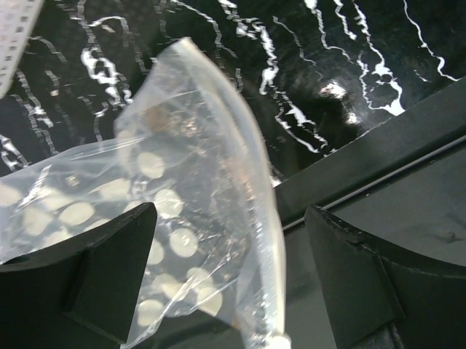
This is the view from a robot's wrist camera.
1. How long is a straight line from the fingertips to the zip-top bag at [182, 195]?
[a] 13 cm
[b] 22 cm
a
